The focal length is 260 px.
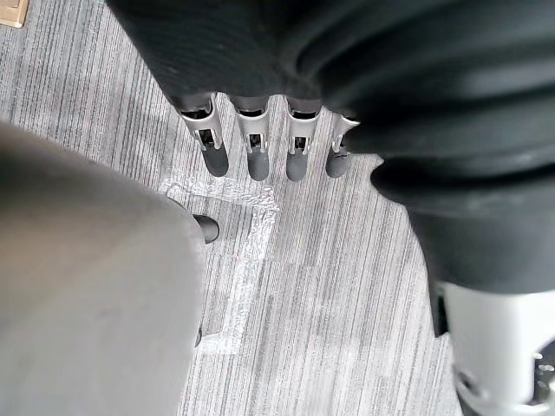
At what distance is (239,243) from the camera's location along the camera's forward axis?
59.9 centimetres

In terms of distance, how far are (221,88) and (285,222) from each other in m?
0.535

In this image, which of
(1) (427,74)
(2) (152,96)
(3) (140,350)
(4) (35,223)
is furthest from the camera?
(2) (152,96)

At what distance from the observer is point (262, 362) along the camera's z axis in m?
0.637

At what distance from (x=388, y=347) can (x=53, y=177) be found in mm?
810

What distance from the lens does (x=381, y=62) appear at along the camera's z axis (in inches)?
1.91

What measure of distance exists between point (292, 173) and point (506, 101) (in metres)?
0.140

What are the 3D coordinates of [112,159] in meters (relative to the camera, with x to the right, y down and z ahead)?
(-0.356, -0.118, 0.537)

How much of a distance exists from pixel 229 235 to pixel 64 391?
0.504 metres

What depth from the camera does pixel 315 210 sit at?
2.068ft

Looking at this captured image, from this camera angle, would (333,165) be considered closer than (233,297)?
Yes

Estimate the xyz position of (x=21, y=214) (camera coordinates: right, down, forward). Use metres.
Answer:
(-0.082, -0.001, 0.081)

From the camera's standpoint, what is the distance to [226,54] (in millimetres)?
69

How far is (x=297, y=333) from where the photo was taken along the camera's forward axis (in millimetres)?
649

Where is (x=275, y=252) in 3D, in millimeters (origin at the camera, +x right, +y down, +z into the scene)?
(-24, 86, 619)

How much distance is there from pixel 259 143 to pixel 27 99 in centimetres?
61.8

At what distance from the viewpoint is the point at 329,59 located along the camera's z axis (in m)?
0.055

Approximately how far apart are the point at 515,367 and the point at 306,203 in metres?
0.575

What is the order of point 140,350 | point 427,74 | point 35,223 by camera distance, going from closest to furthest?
point 427,74, point 35,223, point 140,350

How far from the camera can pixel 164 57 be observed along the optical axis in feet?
0.244

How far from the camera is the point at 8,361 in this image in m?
0.074

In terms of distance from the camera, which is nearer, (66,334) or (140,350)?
(66,334)

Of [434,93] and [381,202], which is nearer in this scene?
[434,93]
